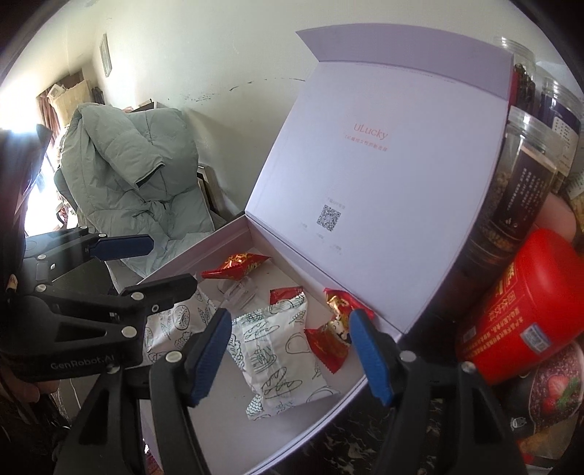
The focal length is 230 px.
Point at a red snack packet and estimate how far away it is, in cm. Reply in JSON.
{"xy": [238, 266], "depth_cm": 22.8}
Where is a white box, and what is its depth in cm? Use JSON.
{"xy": [422, 94], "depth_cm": 13.6}
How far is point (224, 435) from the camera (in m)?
0.15
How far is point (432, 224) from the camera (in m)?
0.14
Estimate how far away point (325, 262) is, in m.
0.20
